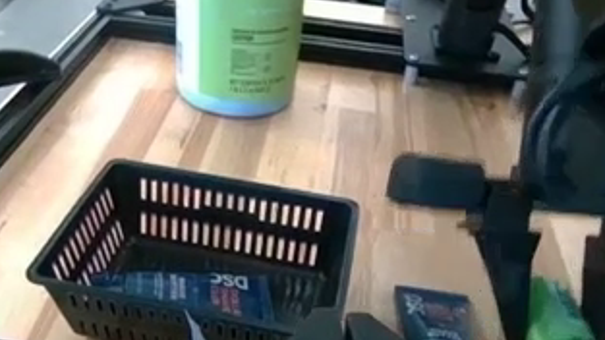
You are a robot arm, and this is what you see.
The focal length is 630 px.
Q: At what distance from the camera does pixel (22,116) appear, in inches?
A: 19.4in.
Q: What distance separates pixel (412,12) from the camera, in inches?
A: 28.8in.
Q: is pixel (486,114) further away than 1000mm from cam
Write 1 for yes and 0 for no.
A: 0
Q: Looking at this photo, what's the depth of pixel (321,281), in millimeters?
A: 386mm.
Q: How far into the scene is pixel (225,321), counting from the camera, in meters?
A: 0.299m.
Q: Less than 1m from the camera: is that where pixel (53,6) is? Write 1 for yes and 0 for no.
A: 0
